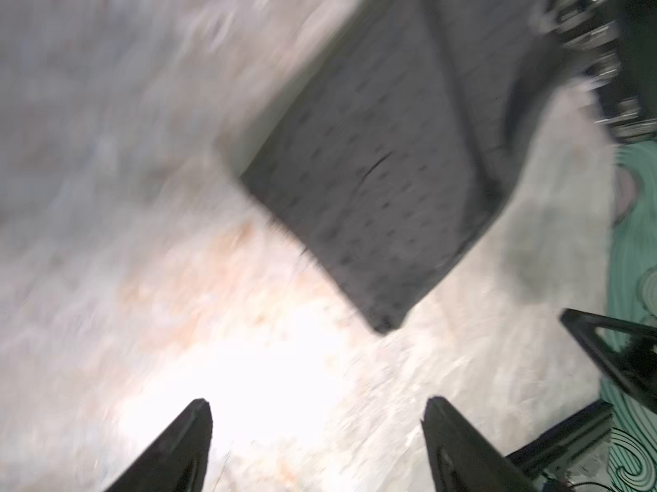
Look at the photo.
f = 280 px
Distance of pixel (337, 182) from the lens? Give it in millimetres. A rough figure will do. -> 228 mm.
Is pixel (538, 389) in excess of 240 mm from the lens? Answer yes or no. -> Yes.
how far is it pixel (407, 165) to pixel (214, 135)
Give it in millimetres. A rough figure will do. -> 166 mm.
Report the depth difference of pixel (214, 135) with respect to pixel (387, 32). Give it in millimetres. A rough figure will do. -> -52 mm.
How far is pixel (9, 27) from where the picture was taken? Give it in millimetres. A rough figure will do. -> 140 mm.
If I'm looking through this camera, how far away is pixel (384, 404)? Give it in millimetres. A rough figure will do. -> 276 mm.
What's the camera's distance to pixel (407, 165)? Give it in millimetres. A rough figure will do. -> 257 mm.
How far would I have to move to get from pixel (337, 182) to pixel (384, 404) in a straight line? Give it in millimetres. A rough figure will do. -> 208 mm.
